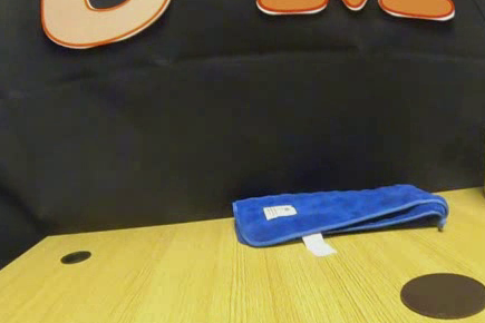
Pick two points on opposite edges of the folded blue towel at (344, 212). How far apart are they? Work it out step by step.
True size ≈ 36.4 cm
Endpoints: (234, 225), (447, 201)
Size in pixels = √((447 − 234)² + (225 − 201)²) = 214 px
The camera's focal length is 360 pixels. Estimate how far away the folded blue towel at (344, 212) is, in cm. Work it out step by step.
Distance from the camera = focal length × true size ÷ size in pixels = 360 × 36.4 ÷ 214 = 61.2 cm
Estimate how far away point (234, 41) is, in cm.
54.0
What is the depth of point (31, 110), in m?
0.520
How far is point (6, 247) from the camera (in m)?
0.572
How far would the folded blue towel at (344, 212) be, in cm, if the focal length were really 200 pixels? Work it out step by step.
Distance from the camera = focal length × true size ÷ size in pixels = 200 × 36.4 ÷ 214 = 34.0 cm
